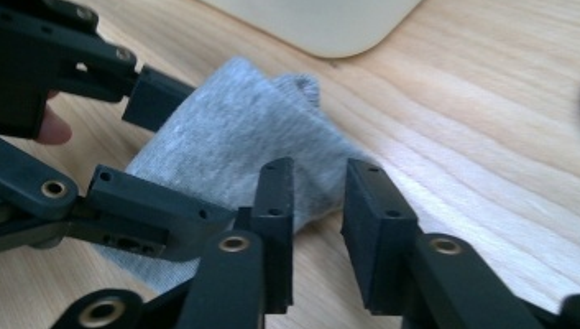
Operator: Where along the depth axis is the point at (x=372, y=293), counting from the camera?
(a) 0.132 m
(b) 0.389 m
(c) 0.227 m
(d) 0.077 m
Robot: d
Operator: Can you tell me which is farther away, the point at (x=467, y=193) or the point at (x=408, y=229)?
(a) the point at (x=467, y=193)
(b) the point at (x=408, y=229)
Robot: a
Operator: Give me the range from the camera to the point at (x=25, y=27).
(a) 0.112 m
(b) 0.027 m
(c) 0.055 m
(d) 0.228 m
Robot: a
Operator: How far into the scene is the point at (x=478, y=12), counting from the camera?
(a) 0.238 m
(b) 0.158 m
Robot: b
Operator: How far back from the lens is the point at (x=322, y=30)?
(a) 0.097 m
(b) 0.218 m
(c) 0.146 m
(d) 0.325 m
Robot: c
